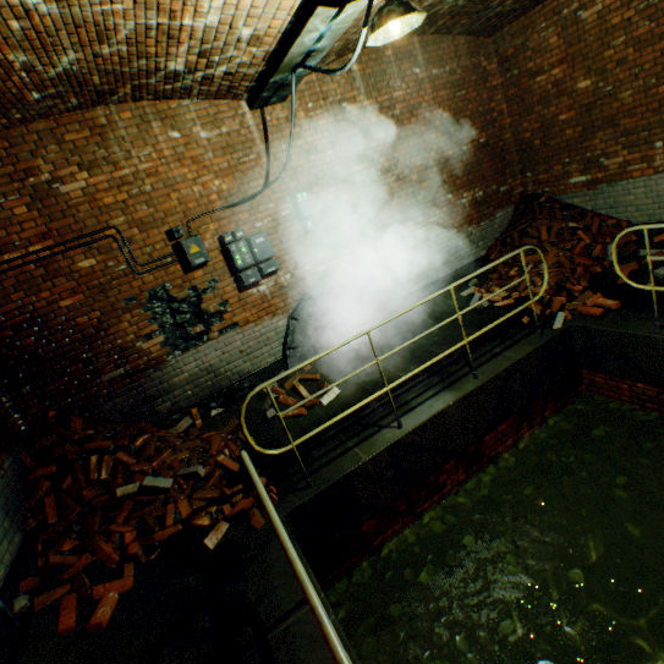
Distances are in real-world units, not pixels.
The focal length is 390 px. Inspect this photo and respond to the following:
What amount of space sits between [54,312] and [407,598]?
5.75m

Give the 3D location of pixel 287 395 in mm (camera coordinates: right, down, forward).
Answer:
(-664, 935, 5937)

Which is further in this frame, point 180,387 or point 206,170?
point 180,387

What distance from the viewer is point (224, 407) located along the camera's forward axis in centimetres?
591

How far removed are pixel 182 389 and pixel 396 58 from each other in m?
6.34

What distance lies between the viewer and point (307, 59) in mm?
4272

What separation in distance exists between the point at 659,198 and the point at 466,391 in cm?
448

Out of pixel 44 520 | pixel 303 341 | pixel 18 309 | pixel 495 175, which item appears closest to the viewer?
pixel 44 520

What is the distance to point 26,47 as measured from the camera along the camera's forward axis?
3.13 metres

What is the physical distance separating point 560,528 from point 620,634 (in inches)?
66.8

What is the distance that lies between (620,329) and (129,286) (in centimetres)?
646

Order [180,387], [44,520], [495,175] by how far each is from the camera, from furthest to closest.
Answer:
[495,175], [180,387], [44,520]

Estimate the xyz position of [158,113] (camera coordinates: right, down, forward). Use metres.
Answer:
(-2.30, -2.91, 5.01)

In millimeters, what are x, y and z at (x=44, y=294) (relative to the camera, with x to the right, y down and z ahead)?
(-3589, -486, 4854)

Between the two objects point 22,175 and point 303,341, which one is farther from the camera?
point 303,341

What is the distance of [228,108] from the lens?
535cm

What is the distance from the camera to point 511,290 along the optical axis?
6.91m

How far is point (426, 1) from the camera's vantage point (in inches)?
201

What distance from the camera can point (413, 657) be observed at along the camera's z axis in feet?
12.1

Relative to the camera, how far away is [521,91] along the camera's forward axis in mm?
6920

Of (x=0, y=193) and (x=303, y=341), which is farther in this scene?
(x=303, y=341)

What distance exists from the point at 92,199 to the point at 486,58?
7180mm

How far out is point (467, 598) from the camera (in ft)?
18.5
